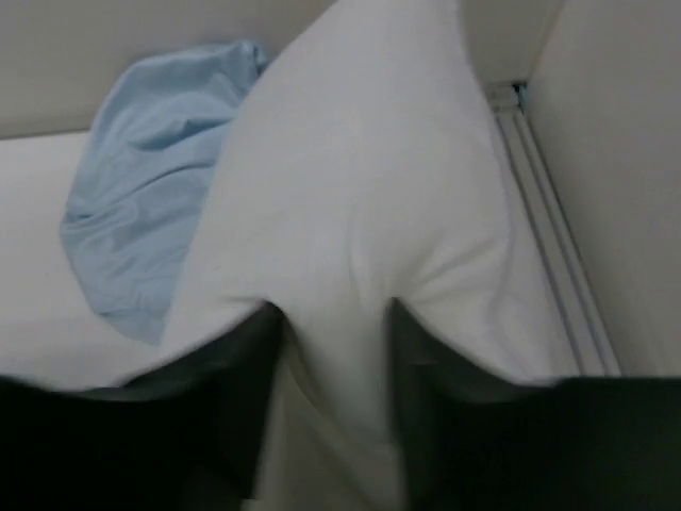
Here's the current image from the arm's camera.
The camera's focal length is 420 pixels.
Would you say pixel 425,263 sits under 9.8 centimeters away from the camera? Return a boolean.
false
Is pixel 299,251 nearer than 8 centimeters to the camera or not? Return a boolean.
false
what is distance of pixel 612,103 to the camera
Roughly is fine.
about 50 centimeters
